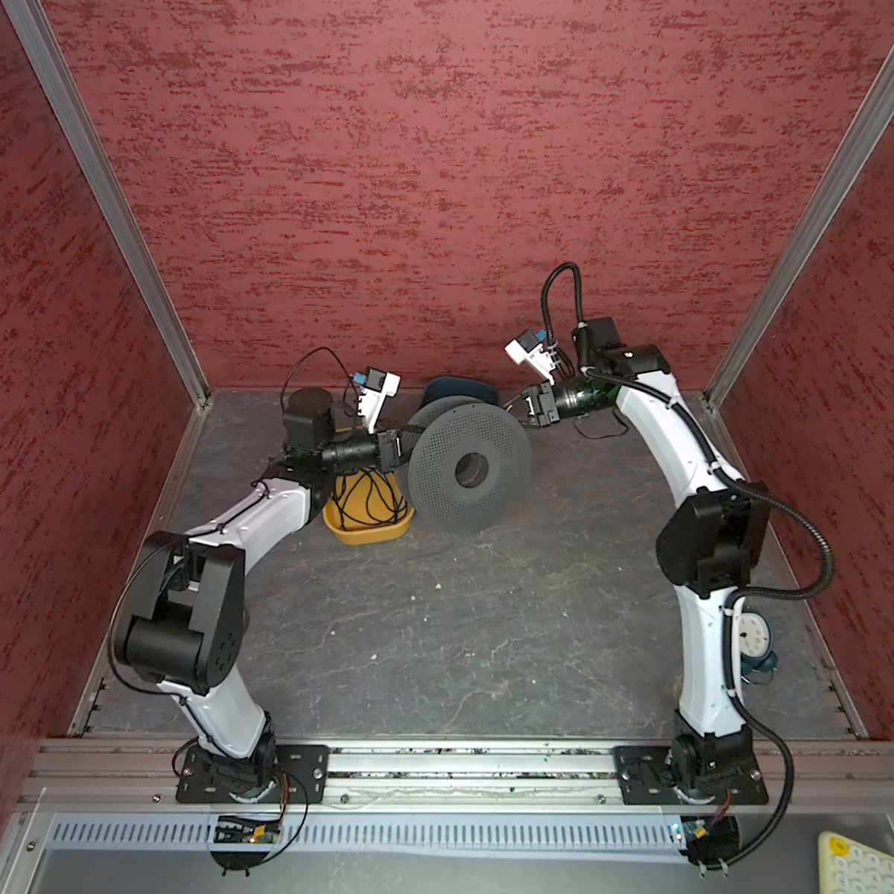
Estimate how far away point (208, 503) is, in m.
1.056
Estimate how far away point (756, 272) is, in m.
1.029
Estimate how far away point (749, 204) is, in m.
0.926
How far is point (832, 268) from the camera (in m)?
0.914
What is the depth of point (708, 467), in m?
0.593
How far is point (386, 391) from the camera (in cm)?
76.9
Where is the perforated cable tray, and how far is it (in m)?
(385, 833), 0.721 m
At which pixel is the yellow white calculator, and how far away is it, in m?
(845, 865), 0.679 m
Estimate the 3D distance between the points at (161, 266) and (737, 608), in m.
1.101
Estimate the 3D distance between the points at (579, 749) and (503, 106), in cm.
95.8
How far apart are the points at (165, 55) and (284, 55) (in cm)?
17.2
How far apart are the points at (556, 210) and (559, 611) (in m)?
0.685
